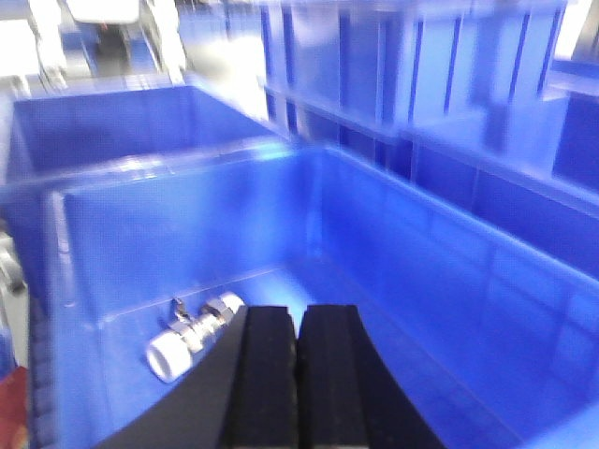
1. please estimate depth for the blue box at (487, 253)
Somewhere near 36.9 cm.
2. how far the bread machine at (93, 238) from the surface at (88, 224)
No bread machine in view, so I can't say.
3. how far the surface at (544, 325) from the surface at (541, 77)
About 55.5 cm apart.
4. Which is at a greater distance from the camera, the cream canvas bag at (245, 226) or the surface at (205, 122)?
This image doesn't seem to have a cream canvas bag in it.
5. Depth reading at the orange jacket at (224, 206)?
This photo doesn't show any orange jacket.
